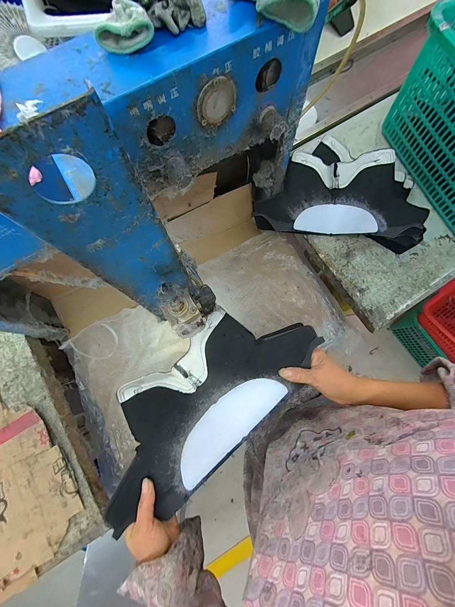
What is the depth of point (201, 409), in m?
0.352
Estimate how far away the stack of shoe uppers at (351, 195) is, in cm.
61.4
